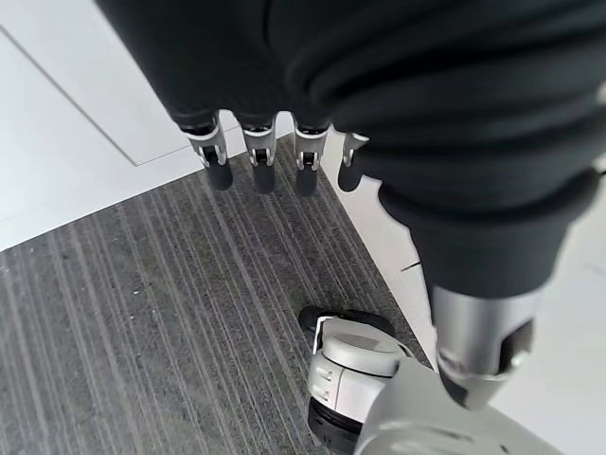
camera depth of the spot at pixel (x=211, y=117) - 12.6 cm
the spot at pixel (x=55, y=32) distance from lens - 35.7 cm
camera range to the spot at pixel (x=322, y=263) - 64.4 cm
